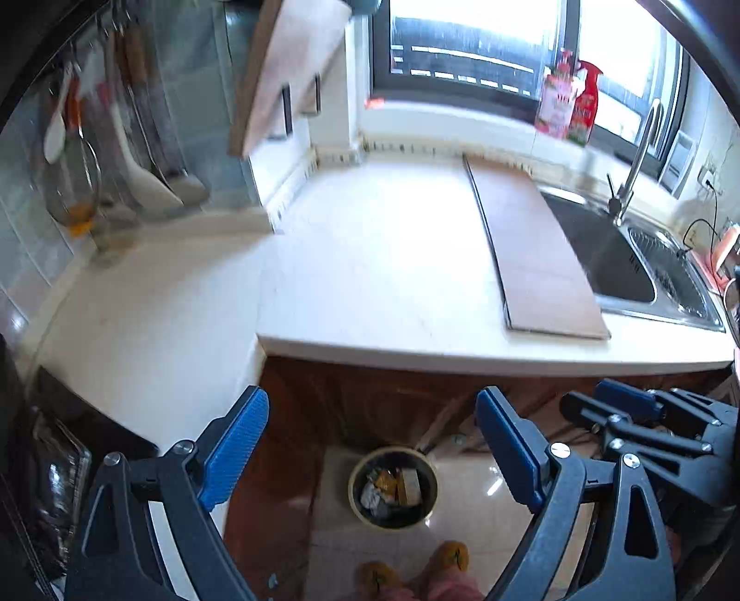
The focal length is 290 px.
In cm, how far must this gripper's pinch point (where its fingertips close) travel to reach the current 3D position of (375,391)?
29.4

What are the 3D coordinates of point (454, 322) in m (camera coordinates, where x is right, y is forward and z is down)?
(0.096, 0.309, 0.010)

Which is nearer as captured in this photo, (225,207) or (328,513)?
(225,207)

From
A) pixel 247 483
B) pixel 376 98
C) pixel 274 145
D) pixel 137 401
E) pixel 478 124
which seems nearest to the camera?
pixel 137 401

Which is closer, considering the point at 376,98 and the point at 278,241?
the point at 278,241

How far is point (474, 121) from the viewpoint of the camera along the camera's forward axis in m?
0.539

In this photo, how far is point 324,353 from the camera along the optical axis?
0.307 metres

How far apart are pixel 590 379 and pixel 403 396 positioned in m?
0.296

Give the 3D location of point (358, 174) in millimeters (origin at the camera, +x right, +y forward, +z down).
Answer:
(-21, 534, -281)

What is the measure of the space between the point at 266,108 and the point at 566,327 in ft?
1.467

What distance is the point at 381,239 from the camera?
1.310 ft

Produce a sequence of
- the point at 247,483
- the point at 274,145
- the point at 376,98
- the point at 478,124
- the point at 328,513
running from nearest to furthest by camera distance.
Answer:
1. the point at 247,483
2. the point at 274,145
3. the point at 478,124
4. the point at 376,98
5. the point at 328,513

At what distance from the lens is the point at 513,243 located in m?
0.386

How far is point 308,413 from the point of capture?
0.580 m

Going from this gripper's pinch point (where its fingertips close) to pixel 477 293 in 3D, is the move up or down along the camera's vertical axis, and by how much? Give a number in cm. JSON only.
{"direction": "up", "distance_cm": 5.9}

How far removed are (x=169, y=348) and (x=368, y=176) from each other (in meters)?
0.468

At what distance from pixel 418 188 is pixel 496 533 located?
1.078m

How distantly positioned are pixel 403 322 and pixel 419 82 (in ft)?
2.320

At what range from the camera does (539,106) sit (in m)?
0.496

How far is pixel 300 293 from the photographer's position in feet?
1.108

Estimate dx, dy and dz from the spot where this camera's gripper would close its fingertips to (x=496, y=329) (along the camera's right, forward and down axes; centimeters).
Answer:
(14.5, 17.1, -1.6)

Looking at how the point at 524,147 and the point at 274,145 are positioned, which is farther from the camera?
the point at 524,147

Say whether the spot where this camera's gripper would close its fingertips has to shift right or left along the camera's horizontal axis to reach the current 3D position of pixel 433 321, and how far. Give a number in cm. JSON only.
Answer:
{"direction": "right", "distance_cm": 7.2}

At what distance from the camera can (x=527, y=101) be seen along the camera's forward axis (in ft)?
1.827

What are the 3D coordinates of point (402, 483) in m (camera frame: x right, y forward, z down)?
(0.101, 0.750, 0.514)

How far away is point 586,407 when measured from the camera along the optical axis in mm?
127

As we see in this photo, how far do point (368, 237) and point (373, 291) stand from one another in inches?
4.14
